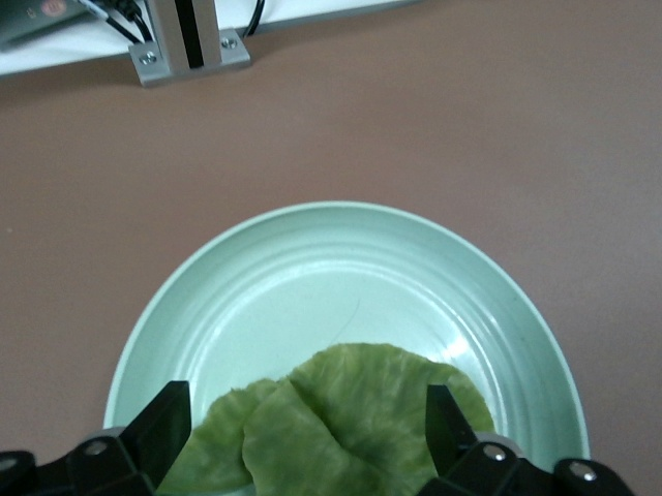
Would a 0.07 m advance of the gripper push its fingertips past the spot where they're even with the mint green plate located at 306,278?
yes

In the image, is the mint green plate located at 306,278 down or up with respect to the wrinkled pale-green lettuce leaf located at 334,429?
up

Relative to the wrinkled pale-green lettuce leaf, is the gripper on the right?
no

